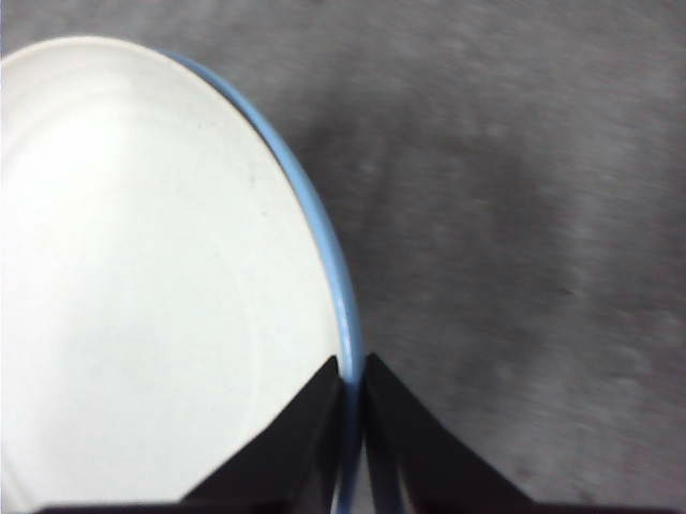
Would you say the spot at pixel (494, 421) or the white plate at (150, 289) is farther from the camera?
A: the spot at pixel (494, 421)
B: the white plate at (150, 289)
-> A
What distance separates the spot at pixel (539, 27) from the camera?
A: 25 centimeters
B: 76 centimeters
C: 53 centimeters
D: 37 centimeters
-> A
What's the camera's distance to the spot at pixel (30, 186)?
A: 17 centimeters
B: 34 centimeters
-> A
